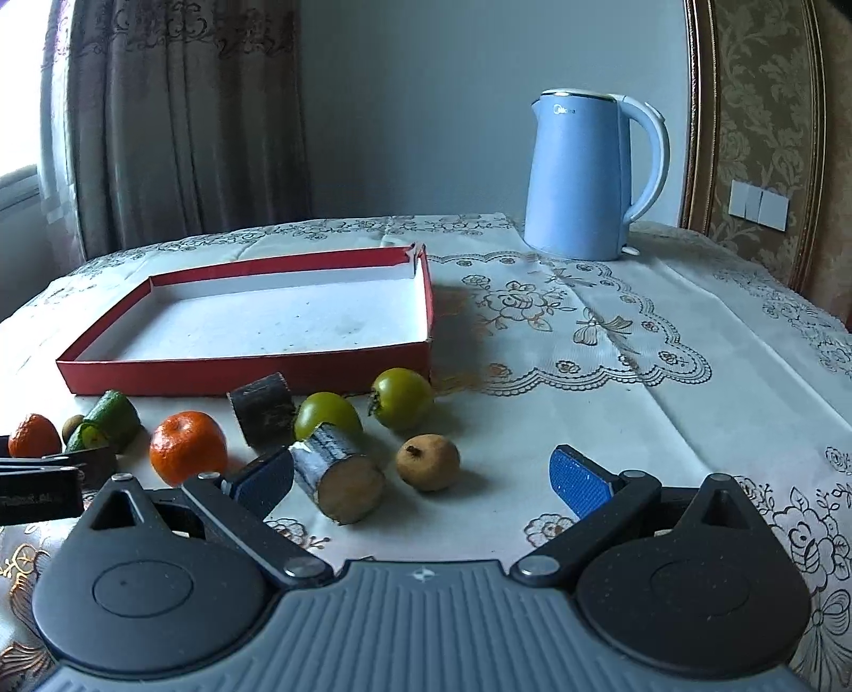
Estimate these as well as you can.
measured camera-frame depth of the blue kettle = 18.3 in
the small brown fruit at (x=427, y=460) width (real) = 1.2 in
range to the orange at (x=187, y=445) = 6.7 in
